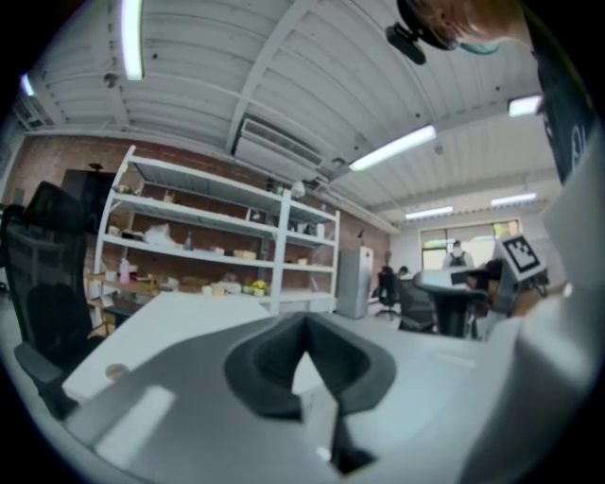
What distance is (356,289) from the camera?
2769 mm

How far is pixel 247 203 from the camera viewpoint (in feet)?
6.661

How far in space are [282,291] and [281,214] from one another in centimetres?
122.6

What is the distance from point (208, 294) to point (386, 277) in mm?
3261

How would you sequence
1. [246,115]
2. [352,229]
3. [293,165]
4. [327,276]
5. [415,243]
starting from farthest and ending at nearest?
[415,243], [352,229], [327,276], [293,165], [246,115]

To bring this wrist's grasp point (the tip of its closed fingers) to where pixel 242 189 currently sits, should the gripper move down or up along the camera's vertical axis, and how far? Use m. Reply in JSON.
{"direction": "up", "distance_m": 0.660}

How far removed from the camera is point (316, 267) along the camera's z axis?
2.075 metres

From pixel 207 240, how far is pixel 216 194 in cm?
65.4

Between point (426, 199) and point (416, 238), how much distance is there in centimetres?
252.6

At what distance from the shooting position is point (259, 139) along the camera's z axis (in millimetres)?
1640

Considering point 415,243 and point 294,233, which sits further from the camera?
point 415,243

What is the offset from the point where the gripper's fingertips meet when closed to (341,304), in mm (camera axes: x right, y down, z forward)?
(814, 1373, 2834)

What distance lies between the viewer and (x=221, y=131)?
5.639ft

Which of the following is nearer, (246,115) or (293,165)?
(246,115)

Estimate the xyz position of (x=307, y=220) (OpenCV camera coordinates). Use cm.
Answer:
(5.7, -36.8, 259.5)

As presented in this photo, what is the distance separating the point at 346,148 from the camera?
6.724 ft

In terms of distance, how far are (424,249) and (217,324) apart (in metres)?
6.473

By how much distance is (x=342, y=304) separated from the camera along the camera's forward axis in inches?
115.11

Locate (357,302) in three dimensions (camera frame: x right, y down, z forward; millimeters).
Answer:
(1101, 1294, 2711)

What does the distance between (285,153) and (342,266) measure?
8.356 ft

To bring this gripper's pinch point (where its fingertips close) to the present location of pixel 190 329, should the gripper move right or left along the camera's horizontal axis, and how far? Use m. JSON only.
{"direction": "left", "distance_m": 0.415}

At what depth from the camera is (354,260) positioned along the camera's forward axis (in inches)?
117.02

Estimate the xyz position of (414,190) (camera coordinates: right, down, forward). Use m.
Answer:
(2.667, -1.222, 2.849)

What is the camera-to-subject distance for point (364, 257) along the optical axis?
2934 millimetres

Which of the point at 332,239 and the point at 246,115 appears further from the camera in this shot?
the point at 332,239

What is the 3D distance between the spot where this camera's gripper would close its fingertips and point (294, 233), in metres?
1.782

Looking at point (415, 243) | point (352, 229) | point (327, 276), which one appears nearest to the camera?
point (327, 276)
